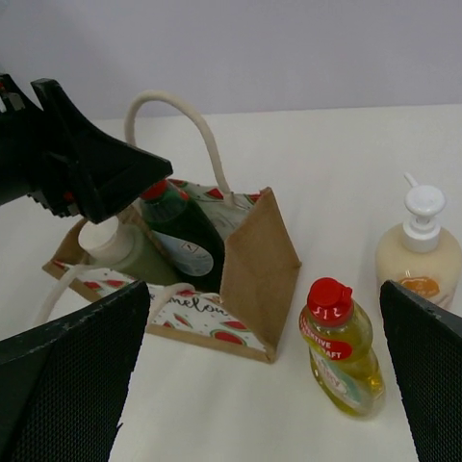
1. How far is the canvas bag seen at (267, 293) from the end effector fingertips in millimetres? Roughly is fine. Number only.
276
2. What is the projected distance from the fingertips to the dark green bottle along the approach direction in millimetres? Roughly is fine. Number only.
183
3. Exercise: find the lateral displacement from the fingertips to the dark green bottle. (Unit: millimetres) Roughly is fine. Number only. Use signs: + is right.
-98
